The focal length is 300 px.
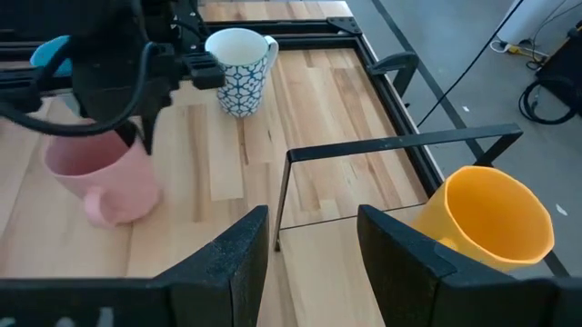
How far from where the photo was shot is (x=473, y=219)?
28.6 centimetres

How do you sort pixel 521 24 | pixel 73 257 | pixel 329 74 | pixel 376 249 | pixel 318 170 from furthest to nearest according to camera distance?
pixel 521 24, pixel 329 74, pixel 318 170, pixel 73 257, pixel 376 249

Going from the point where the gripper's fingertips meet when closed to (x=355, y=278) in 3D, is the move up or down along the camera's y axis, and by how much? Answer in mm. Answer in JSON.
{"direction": "down", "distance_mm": 97}

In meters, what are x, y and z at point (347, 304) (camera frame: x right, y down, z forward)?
(0.056, 0.135, 0.281)

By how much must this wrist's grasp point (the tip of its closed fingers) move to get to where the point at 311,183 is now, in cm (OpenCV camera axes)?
(1.9, 0.9, 29.9)

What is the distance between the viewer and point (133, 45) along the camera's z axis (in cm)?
23.5

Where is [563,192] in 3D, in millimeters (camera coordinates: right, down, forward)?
(1427, 145, 1512)

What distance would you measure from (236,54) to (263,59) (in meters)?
0.047

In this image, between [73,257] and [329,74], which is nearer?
[73,257]

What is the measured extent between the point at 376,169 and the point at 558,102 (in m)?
2.290

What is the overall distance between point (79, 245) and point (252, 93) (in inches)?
11.20

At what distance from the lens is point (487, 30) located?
248.2 cm

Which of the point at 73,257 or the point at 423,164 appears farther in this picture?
the point at 423,164

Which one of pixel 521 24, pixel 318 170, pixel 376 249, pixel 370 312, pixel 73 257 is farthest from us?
pixel 521 24

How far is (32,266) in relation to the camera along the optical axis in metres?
0.312

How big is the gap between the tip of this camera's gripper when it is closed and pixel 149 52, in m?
0.202

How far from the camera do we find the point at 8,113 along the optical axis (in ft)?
0.651

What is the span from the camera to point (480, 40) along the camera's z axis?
7.795 ft

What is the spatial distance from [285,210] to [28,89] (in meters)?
0.277

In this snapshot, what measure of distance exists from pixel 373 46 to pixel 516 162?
1.211 m

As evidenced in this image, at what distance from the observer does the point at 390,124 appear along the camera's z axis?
48.6 centimetres

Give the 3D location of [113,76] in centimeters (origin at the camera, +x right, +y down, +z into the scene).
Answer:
(-14.0, -6.9, 23.0)

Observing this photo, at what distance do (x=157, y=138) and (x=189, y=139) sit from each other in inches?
1.78

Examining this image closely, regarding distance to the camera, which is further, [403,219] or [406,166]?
[406,166]

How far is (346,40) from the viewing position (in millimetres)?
586

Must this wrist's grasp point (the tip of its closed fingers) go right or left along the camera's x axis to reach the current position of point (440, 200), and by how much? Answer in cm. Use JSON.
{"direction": "right", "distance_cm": 11.7}

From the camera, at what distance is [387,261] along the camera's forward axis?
81mm
